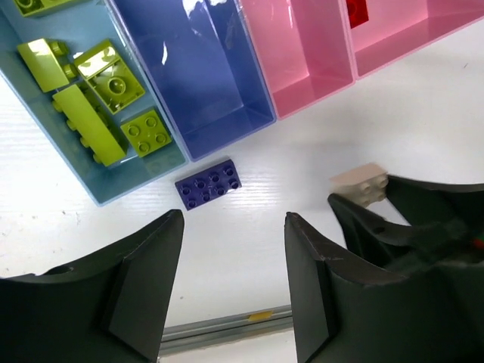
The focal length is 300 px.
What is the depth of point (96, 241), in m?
0.299
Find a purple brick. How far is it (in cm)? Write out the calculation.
Pixel: (212, 183)
Edge pixels: (181, 197), (236, 173)
Size in the image = √((236 - 181)² + (197 - 173)²) = 60 px
Real size ≈ 6.1 cm
Depth = focal length · real size / size in the image = 300 · 6.1 / 60 = 30.5 cm
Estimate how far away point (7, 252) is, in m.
0.276
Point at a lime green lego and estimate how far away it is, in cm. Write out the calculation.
Pixel: (107, 73)
Edge pixels: (92, 88), (126, 64)
Size in the image = √((126 - 92)² + (88 - 64)²) = 42 px
Real size ≈ 3.1 cm
Depth = focal length · real size / size in the image = 300 · 3.1 / 42 = 22.1 cm
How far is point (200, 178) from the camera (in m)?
0.299
